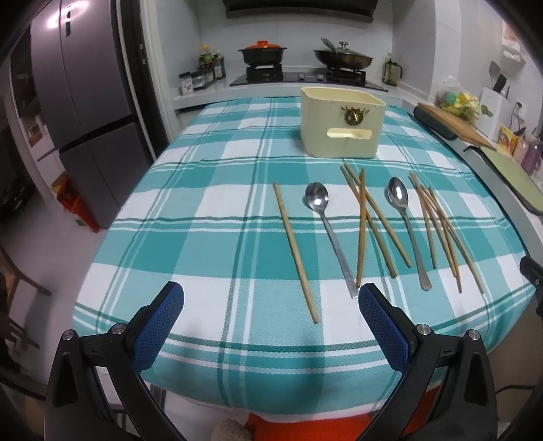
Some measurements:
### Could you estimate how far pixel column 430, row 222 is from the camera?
0.267 m

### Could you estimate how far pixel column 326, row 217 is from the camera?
0.288 m

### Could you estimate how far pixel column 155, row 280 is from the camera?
0.228 m

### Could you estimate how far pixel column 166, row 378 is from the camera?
0.146 m

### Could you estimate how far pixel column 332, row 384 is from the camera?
0.143 m

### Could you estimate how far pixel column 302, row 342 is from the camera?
0.174 m

